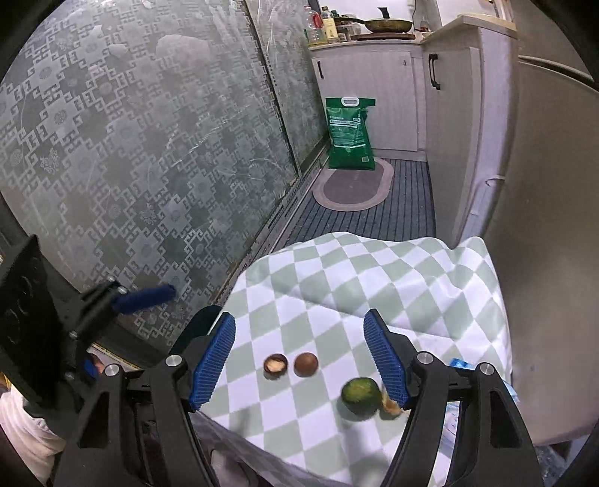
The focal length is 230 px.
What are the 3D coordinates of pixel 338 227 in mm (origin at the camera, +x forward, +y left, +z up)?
(935, -163, 102)

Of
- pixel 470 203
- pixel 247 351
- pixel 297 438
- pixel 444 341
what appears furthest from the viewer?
pixel 470 203

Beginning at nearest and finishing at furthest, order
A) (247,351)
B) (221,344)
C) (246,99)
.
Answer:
(221,344)
(247,351)
(246,99)

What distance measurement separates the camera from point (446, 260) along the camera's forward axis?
0.701 ft

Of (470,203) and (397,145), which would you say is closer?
(470,203)

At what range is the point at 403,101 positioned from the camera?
929mm

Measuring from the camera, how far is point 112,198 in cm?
33.0

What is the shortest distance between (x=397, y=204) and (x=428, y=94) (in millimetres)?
579

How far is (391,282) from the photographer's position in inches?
8.07

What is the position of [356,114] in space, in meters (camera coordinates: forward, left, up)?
(1.050, -0.312, 0.742)

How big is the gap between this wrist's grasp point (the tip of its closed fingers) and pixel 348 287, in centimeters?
9.9

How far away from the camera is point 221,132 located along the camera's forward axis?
56.5 centimetres

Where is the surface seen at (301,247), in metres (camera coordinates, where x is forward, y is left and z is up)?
(0.293, -0.003, 0.007)

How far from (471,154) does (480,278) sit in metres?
0.30

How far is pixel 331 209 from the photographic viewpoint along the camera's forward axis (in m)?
1.02

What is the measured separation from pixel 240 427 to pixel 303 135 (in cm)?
121.1

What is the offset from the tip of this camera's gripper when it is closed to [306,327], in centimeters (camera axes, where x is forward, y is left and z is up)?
(8.0, -0.6, -3.4)

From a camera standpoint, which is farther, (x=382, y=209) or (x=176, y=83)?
(x=382, y=209)

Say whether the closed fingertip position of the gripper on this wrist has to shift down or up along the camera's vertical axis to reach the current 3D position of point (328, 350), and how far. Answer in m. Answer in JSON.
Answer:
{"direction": "down", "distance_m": 0.051}

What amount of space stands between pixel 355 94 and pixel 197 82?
0.91 meters

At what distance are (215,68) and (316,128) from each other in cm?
84.7

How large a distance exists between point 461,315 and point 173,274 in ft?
1.86

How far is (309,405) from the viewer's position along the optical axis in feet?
0.52

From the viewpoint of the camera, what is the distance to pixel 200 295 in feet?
1.95

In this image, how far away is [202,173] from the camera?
0.54 meters

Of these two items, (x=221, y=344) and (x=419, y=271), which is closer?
(x=221, y=344)

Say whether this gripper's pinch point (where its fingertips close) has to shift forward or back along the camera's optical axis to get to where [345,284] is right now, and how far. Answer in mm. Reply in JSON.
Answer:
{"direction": "forward", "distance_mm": 90}
